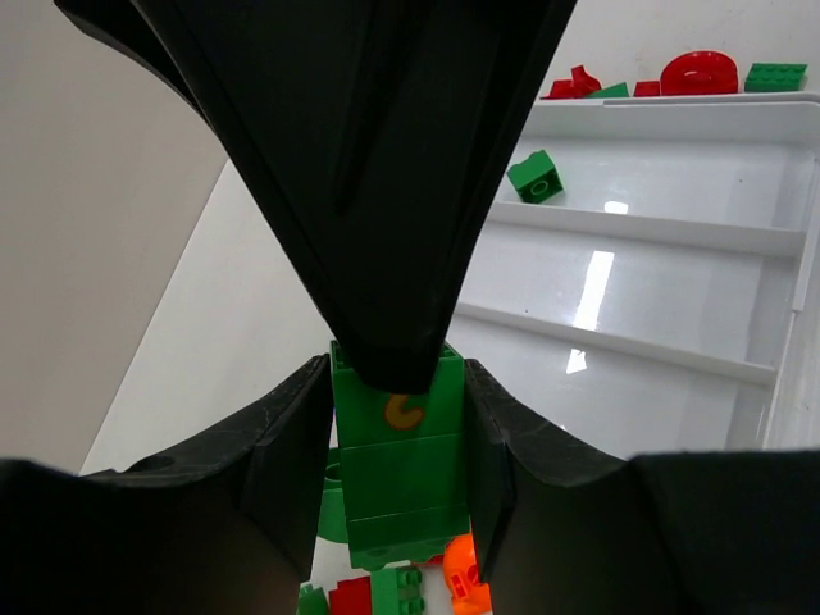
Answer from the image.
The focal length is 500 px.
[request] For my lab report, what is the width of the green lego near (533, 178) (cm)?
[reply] Roughly 3 centimetres.
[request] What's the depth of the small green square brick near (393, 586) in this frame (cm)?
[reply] Looks like 31 centimetres.
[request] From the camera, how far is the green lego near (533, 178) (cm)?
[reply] Approximately 37 centimetres.
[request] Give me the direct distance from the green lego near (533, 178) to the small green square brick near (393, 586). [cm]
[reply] About 29 centimetres apart.
